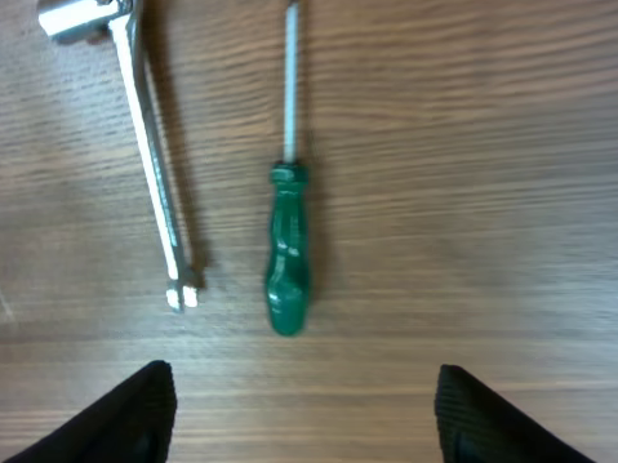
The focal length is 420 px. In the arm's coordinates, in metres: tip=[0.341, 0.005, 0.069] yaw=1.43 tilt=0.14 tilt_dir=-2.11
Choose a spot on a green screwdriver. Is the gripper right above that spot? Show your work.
Green screwdriver: pixel (289, 271)
Going straight down, the gripper lands at: (331, 239)
Error right in the image ≈ -0.015 m
Error up in the image ≈ -0.007 m
Image right, in the arm's axes = (cos(yaw), sin(yaw)) = (cos(1.43), sin(1.43)) = (0.140, 0.990)
Image up, in the arm's axes = (-sin(yaw), cos(yaw)) = (-0.990, 0.140)
Move = error right × image right + error up × image up = -0.015 × (0.140, 0.990) + (-0.007) × (-0.990, 0.140) = (0.005, -0.016) m
Goal = tip + move = (0.341, 0.005) + (0.005, -0.016) = (0.346, -0.011) m
Distance to move = √(0.005² + (-0.016)²) = 0.017 m
Lined up (within 0.02 m)? 0.017 < 0.02, so yes
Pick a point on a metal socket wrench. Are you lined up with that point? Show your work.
Metal socket wrench: pixel (74, 18)
Going straight down, the gripper lands at: (331, 239)
Error right in the image ≈ -0.089 m
Error up in the image ≈ 0.082 m
Image right, in the arm's axes = (cos(yaw), sin(yaw)) = (cos(1.43), sin(1.43)) = (0.140, 0.990)
Image up, in the arm's axes = (-sin(yaw), cos(yaw)) = (-0.990, 0.140)
Move = error right × image right + error up × image up = -0.089 × (0.140, 0.990) + 0.082 × (-0.990, 0.140) = (-0.094, -0.077) m
Goal = tip + move = (0.341, 0.005) + (-0.094, -0.077) = (0.247, -0.072) m
Distance to move = √((-0.094)² + (-0.077)²) = 0.122 m
Lined up (within 0.02 m)? 0.122 ≥ 0.02, so no
